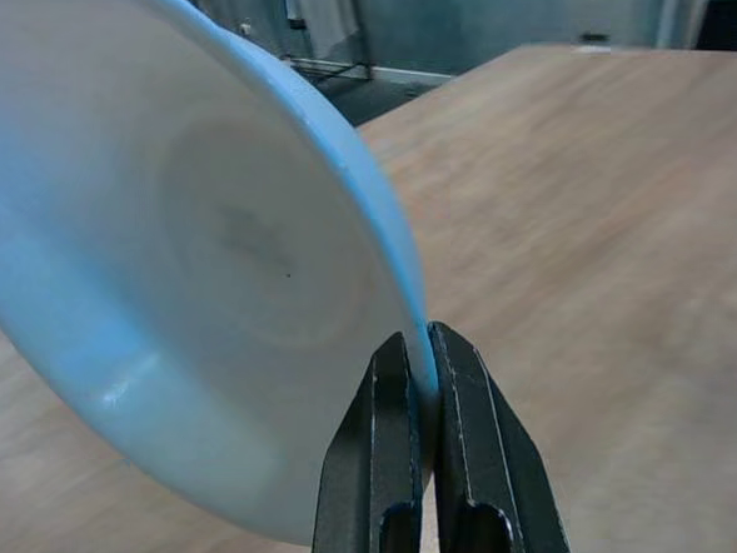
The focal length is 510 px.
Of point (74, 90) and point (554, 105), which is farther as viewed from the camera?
point (554, 105)

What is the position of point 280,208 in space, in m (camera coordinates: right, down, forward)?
(-0.021, -0.017, 0.126)

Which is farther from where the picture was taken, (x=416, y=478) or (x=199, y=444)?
(x=199, y=444)

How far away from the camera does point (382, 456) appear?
0.229ft

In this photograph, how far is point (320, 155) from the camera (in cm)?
6.8

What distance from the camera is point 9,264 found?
16.6 cm

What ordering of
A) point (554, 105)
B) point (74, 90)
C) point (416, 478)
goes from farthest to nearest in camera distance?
point (554, 105) > point (74, 90) > point (416, 478)

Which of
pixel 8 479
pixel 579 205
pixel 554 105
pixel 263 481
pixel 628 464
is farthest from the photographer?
pixel 554 105

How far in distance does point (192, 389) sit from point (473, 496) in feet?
0.438

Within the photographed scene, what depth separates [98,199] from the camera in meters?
0.158

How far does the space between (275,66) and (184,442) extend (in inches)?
5.41

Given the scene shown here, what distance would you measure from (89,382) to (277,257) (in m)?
0.091

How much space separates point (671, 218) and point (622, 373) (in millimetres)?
167

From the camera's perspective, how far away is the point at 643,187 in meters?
0.430

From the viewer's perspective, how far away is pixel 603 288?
0.343m

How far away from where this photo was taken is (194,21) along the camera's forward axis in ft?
0.216

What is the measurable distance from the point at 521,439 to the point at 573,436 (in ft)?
0.706

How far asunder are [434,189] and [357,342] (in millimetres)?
403

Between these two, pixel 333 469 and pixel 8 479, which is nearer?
pixel 333 469

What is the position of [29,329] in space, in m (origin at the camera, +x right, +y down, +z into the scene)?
(-0.114, 0.018, 0.173)

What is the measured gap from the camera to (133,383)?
0.178 metres

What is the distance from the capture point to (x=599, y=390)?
11.02 inches

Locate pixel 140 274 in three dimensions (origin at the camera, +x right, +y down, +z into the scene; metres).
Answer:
(-0.076, -0.001, 0.172)
